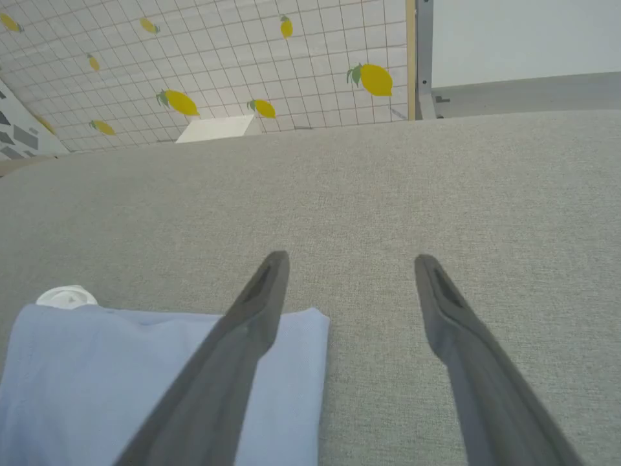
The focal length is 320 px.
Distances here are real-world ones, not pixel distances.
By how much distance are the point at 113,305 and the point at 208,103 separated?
84.0 centimetres

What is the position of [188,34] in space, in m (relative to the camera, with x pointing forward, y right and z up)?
(0.847, -0.314, 0.515)

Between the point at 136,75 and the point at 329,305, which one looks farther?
the point at 136,75

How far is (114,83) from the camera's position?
100.7 cm

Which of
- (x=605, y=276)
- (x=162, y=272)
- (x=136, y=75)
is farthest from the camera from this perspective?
(x=136, y=75)

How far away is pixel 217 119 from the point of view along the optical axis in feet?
3.38

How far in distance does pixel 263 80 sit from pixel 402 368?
885mm

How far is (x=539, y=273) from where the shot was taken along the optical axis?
0.22 meters

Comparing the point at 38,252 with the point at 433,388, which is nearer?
the point at 433,388

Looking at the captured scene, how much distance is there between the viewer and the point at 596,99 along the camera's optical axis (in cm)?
85.8

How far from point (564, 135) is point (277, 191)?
31.9cm

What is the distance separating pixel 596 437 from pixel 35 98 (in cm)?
153.6

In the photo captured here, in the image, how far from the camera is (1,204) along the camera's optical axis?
0.51 m

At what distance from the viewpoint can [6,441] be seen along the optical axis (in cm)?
21.5

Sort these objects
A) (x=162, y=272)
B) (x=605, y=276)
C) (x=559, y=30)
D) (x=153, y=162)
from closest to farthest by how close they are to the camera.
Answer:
(x=605, y=276)
(x=162, y=272)
(x=153, y=162)
(x=559, y=30)

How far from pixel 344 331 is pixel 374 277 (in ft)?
0.16

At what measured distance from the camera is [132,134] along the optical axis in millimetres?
1157

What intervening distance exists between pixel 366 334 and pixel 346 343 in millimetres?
15

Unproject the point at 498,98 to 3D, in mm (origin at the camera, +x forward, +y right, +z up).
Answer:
(953, 596, 426)

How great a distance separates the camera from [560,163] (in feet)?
0.96

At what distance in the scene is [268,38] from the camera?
0.81m

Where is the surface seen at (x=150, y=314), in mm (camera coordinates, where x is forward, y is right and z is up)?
(276, -131, -68)

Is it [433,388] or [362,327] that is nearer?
[433,388]
